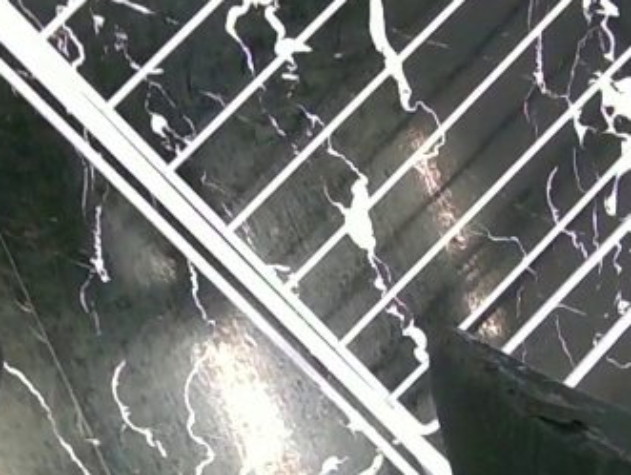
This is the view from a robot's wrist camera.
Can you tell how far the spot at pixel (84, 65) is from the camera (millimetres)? 258 mm.
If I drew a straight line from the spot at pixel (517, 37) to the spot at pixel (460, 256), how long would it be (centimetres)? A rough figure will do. 9 cm.
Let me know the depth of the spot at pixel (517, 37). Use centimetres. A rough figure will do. 31 cm.
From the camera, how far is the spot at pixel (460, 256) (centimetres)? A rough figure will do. 31 cm.
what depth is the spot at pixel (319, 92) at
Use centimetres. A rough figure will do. 28 cm.
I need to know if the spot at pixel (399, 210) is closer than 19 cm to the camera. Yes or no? No.
